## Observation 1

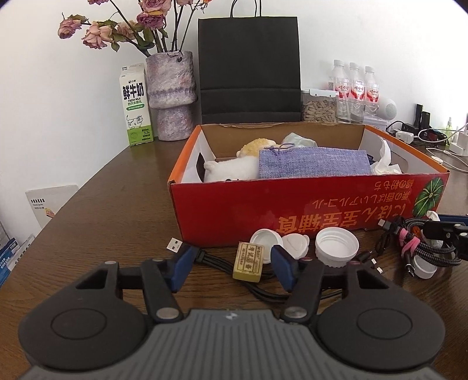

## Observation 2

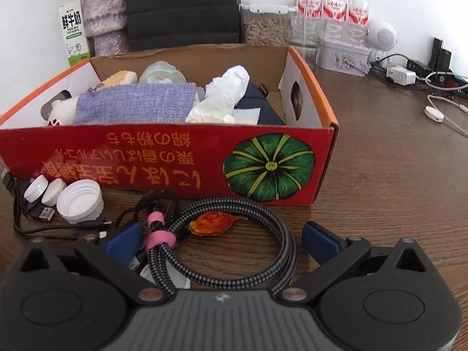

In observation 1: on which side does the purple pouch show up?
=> right
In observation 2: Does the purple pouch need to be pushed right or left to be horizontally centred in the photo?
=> right
